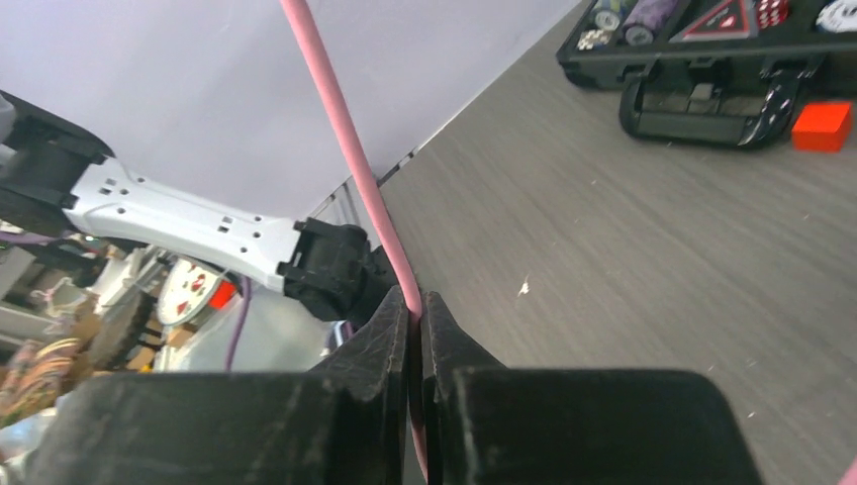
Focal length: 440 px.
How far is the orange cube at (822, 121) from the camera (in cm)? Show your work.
Physical size ≈ 3.4 cm
Endpoints: (822, 103), (822, 151)
Size in the image = 151 - 103 = 48 px
Distance from the camera = focal length * physical size / size in the image = 440 * 3.4 / 48 = 31.2 cm
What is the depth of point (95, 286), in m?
1.195
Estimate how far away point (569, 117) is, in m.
0.501
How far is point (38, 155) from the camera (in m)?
0.373
